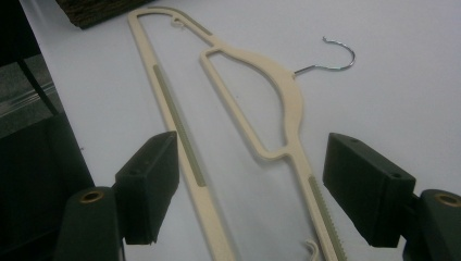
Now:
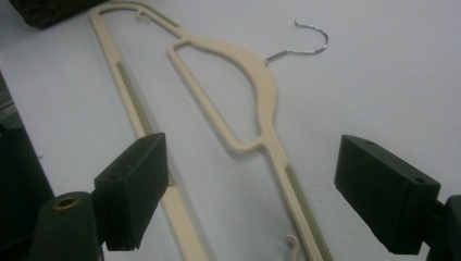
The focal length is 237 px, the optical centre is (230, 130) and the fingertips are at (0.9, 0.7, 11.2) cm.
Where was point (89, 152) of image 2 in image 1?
[126, 148]
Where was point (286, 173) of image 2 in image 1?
[309, 183]
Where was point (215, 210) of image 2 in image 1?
[242, 212]
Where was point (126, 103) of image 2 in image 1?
[161, 105]
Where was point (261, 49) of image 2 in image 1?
[289, 62]
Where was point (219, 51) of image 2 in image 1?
[248, 61]
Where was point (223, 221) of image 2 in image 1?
[248, 222]
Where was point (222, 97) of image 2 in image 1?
[251, 106]
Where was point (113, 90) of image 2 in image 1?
[149, 91]
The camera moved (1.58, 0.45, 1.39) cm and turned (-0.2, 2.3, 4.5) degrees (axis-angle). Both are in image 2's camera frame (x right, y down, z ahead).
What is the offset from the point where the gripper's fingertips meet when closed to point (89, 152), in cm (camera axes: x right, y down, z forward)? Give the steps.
Same point in image 1: (126, 148)
Lens distortion: small
Without the rotation = (126, 148) rotated by (0.2, -2.3, -4.5) degrees = (116, 156)
Disparity in x = 116 - 89 = 27 px
Pixels from centre = 116 - 230 = -114 px
Depth = (focal length · move right - pixels from centre · move ahead) / disparity = (237 · 1.58 - (-114) · 1.39) / 27 = (374.46 - (-158.46)) / 27 = 532.92 / 27 = 19.7 cm
Right of the camera = (x - centre x) · depth / focal length = (89 - 230) · 19.7 / 237 = -11.7 cm
Down from the camera = (y - centre y) · depth / focal length = (152 - 130) · 19.7 / 237 = 1.8 cm
From the fingertips = (right, down, depth) - fingertips = (-11.7, 1.8, 19.7) - (0.9, 0.7, 11.2) = (-12.6, 1.1, 8.5) cm
Between the fingers? no
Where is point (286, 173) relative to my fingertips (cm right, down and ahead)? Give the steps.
Same point in image 1: (309, 183)
Lens distortion: small
Without the rotation = (309, 183) rotated by (0.2, -2.3, -4.5) degrees = (302, 176)
Disparity in x = 302 - 286 = 16 px
Pixels from centre = 302 - 230 = 72 px
Depth = (focal length · move right - pixels from centre · move ahead) / disparity = (237 · 1.58 - 72 · 1.39) / 16 = (374.46 - 100.08) / 16 = 274.38 / 16 = 17.1 cm
Right of the camera = (x - centre x) · depth / focal length = (286 - 230) · 17.1 / 237 = 4.0 cm
Down from the camera = (y - centre y) · depth / focal length = (173 - 130) · 17.1 / 237 = 3.1 cm
From the fingertips = (right, down, depth) - fingertips = (4.0, 3.1, 17.1) - (0.9, 0.7, 11.2) = (3.1, 2.4, 5.9) cm
Between the fingers? no
